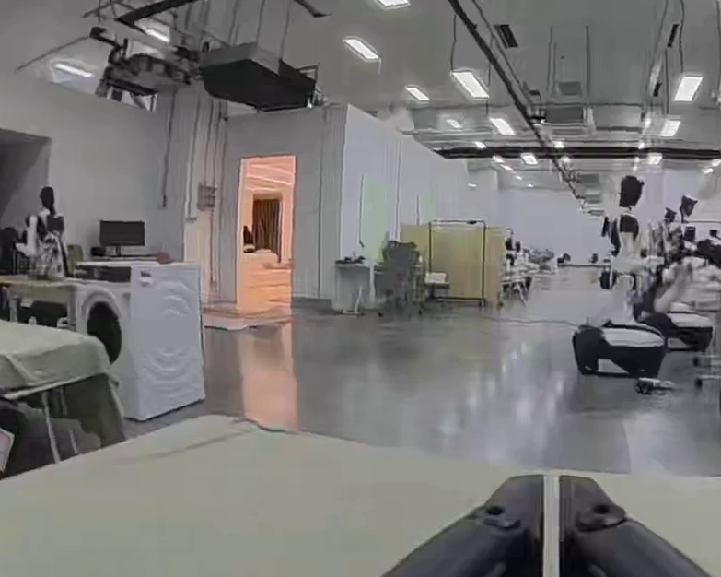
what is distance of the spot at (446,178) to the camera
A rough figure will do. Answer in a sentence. The estimated depth of the spot at (446,178) from the camera is 833 cm.
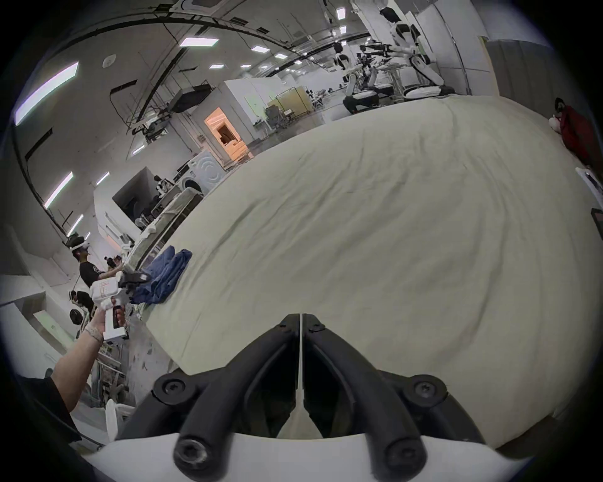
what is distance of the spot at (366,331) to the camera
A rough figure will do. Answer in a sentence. The estimated depth of the spot at (366,331) from the camera is 14 cm.
